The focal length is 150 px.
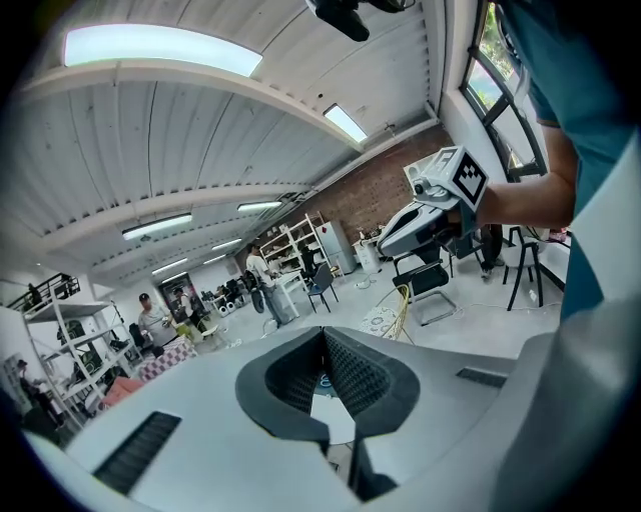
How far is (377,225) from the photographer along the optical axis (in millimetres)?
4003

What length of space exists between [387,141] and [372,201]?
61.44 inches

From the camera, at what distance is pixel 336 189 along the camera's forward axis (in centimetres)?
428.9

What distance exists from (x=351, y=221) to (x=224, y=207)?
353.6cm

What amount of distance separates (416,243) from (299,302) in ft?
12.699

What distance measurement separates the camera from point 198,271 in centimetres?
535.3

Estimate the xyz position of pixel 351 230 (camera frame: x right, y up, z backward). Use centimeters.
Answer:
(95.1, 70.7, -447.8)

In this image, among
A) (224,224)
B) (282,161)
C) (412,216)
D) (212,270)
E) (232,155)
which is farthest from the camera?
(212,270)

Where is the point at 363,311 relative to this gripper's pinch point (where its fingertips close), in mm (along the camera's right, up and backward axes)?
(685, -869, -2160)

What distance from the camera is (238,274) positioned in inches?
257.35

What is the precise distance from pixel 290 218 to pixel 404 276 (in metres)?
4.684

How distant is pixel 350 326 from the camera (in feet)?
6.728

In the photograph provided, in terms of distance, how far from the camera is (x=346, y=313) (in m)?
2.430

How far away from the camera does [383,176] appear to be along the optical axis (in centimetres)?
347.9

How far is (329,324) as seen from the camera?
2320mm

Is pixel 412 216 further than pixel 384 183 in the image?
No

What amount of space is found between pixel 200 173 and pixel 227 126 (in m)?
0.976

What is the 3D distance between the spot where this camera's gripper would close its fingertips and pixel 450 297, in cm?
224.0

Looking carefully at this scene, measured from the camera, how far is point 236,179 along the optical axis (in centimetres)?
262.8

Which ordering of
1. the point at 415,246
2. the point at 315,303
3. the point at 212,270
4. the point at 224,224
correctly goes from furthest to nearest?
the point at 212,270, the point at 224,224, the point at 315,303, the point at 415,246

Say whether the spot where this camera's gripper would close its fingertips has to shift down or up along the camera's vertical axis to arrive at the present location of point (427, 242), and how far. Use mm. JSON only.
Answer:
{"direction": "up", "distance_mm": 70}

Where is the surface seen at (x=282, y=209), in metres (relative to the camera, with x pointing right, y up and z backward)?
(-1.304, 1.587, -5.198)

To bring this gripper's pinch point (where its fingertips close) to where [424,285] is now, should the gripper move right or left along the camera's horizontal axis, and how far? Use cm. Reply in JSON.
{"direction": "right", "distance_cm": 105.1}

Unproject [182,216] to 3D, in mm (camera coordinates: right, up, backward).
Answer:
(-2368, 649, -2055)

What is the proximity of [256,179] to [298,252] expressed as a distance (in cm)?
264.7

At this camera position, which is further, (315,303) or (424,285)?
(315,303)

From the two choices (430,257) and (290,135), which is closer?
(430,257)
